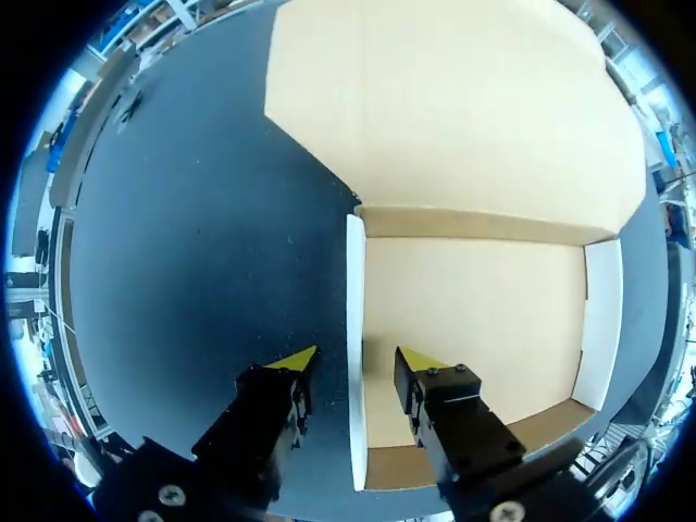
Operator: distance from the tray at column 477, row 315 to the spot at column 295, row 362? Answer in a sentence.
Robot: The distance is about 105 mm.
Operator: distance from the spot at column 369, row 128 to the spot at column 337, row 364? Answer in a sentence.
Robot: The distance is about 144 mm.
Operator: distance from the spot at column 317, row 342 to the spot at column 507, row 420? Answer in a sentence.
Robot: The distance is about 152 mm.
